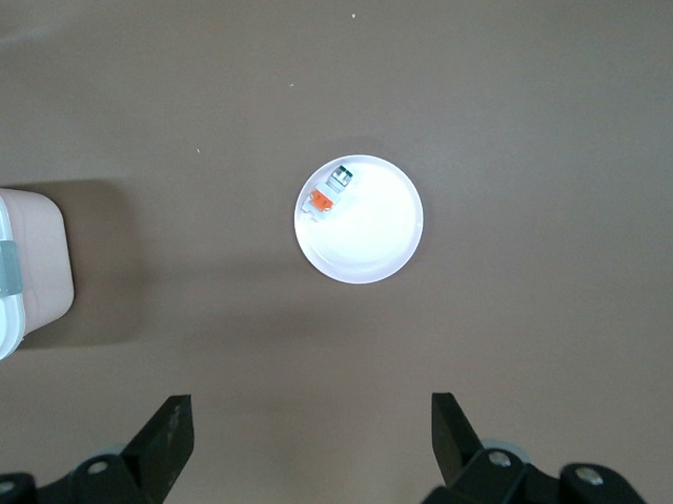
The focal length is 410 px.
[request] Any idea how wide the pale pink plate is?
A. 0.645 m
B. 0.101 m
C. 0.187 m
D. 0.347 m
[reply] C. 0.187 m
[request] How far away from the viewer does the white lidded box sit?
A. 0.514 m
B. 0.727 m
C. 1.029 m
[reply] A. 0.514 m
